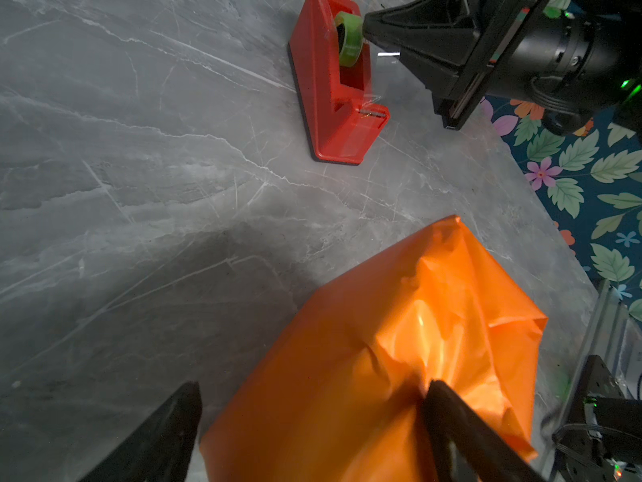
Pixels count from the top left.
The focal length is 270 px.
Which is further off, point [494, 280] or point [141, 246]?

point [141, 246]

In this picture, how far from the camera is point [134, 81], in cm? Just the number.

21.1

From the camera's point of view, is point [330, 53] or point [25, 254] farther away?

point [330, 53]

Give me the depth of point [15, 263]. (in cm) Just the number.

14.7

